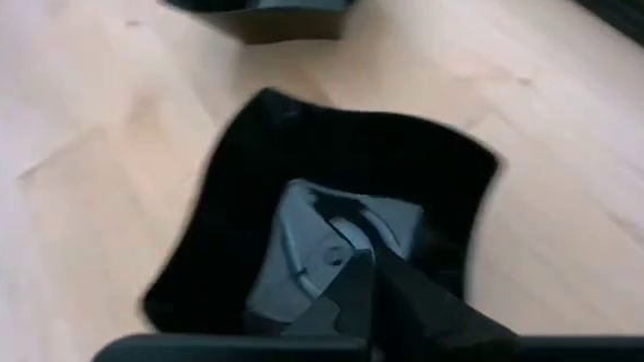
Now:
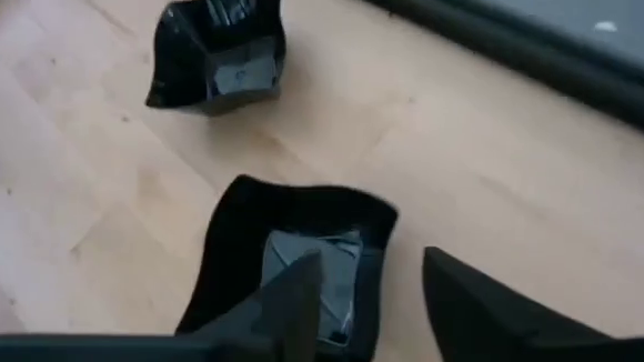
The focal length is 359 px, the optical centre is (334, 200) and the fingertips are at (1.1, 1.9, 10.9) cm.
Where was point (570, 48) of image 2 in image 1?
out of view
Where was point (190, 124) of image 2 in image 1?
[215, 48]
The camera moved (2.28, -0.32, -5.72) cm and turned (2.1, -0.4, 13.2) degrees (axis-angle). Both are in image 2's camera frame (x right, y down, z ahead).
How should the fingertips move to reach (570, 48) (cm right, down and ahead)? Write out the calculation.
In image 1: out of view, so can't triangulate
Depth by eye ≈ 17.6 cm
Right of the camera ≈ 11.7 cm
Down from the camera ≈ -7.6 cm
Offset = (right, down, depth) - fingertips = (11.7, -7.6, 17.6) - (1.1, 1.9, 10.9) = (10.6, -9.5, 6.7) cm
If I closed now, would that point be between the fingertips? no
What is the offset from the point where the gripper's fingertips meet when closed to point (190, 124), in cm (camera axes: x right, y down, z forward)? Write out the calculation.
In image 1: (215, 48)
Lens distortion: small
With the camera's turn undone = (215, 48) rotated by (-2.1, 0.4, -13.2) degrees = (190, 94)
Shift in y = 94 - 124 = -30 px
Pixels from centre = 94 - 200 = -106 px
Depth = (focal length × move down - pixels from centre × move ahead) / shift = (359 × (-0.32) - (-106) × (-5.72)) / (-30) = (-114.88 - 606.32) / (-30) = -721.2 / (-30) = 24.0 cm
Right of the camera = (x - centre x) × depth / focal length = (190 - 334) × 24.0 / 359 = -9.6 cm
Down from the camera = (y - centre y) × depth / focal length = (124 - 200) × 24.0 / 359 = -5.1 cm
Offset = (right, down, depth) - fingertips = (-9.6, -5.1, 24.0) - (1.1, 1.9, 10.9) = (-10.7, -7.0, 13.1) cm
If I closed now, would that point be between the fingertips? no
